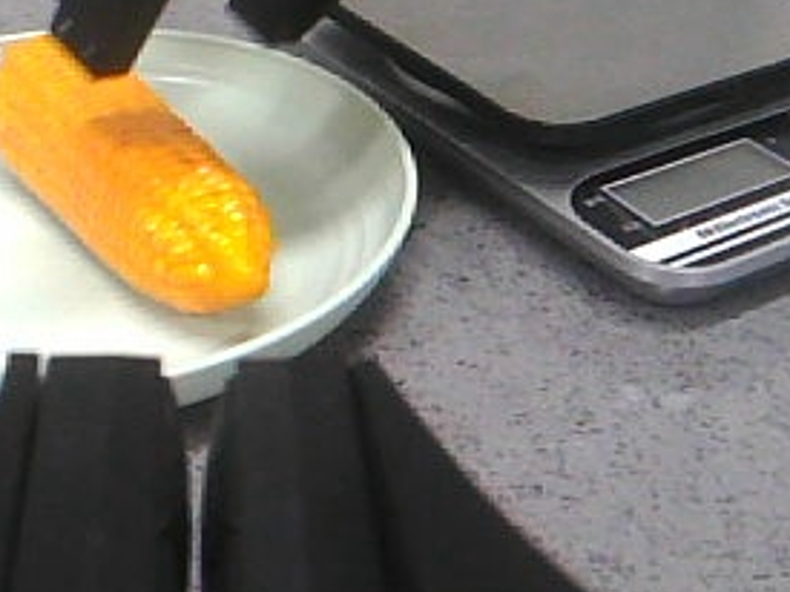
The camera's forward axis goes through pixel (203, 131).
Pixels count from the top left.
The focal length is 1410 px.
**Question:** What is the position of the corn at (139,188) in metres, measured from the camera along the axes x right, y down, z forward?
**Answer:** (-0.017, 0.015, 0.365)

